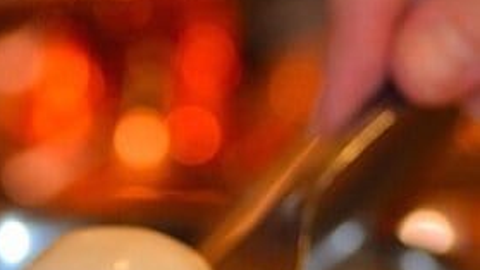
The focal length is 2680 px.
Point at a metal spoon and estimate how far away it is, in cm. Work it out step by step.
Location: (320, 193)
Endpoints: (217, 269), (455, 110)
Size in the image = √((455 − 217)² + (269 − 110)²) = 286 px
Actual size ≈ 5.5 cm
Distance from the camera = focal length × actual size ÷ size in the image = 2680 × 5.5 ÷ 286 = 51.5 cm
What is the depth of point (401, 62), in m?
0.51
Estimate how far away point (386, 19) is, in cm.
52.6
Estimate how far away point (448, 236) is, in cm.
55.5
